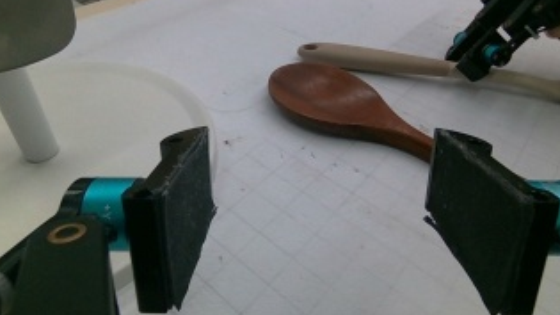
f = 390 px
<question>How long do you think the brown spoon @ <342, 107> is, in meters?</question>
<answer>0.104</answer>
